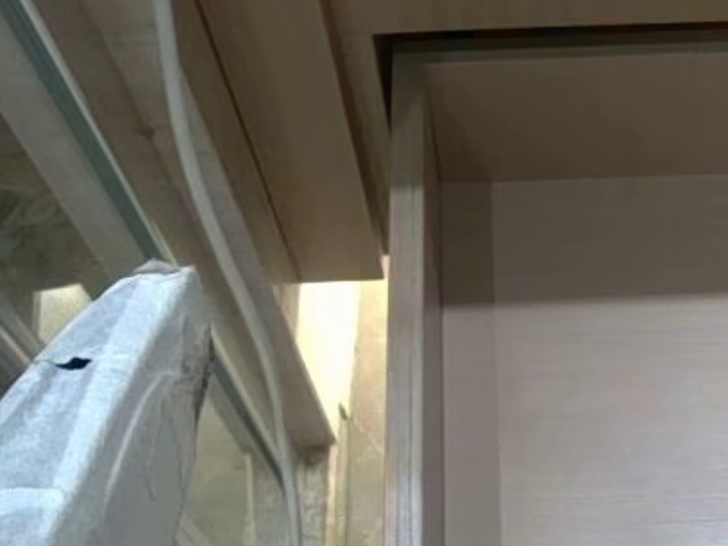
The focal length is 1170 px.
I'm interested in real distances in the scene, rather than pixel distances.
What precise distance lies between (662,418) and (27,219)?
1.244ft

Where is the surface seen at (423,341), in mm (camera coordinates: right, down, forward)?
(31, 35, 581)

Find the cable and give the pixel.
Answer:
(174, 97)

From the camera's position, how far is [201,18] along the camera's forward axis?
594mm

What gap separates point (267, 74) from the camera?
635mm

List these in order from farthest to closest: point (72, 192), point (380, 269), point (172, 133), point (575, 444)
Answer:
1. point (380, 269)
2. point (575, 444)
3. point (172, 133)
4. point (72, 192)

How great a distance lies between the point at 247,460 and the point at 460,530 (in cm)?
19.2

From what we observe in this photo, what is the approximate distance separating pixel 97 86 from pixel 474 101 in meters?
0.243

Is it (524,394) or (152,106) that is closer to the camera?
(152,106)

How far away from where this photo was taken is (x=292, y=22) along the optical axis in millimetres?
598

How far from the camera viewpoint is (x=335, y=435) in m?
0.949

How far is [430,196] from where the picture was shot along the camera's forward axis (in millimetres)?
665

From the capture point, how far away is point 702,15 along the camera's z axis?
59.3 centimetres

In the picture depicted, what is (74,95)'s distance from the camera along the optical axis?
0.511m

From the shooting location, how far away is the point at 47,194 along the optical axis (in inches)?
19.74

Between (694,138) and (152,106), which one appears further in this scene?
(694,138)

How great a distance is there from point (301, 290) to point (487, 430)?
190 mm

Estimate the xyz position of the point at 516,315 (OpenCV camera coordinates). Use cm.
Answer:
(9.7, 2.8, 72.1)
